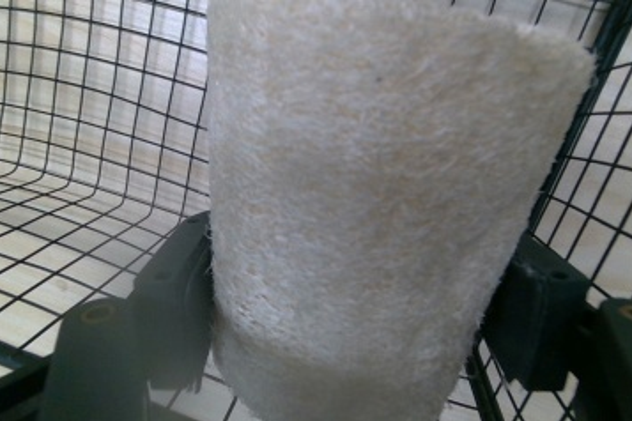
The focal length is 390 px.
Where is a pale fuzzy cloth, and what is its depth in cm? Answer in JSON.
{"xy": [393, 103], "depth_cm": 4.0}
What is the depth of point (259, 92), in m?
0.044
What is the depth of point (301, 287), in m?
0.051
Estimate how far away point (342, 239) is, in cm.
4.6
